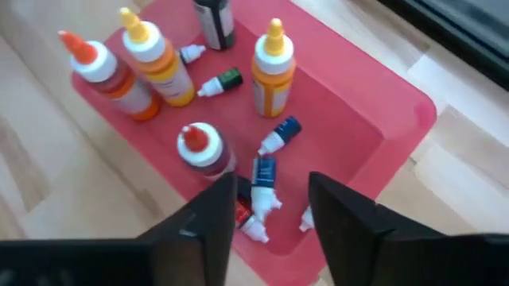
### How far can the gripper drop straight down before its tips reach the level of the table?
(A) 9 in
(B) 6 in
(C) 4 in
B

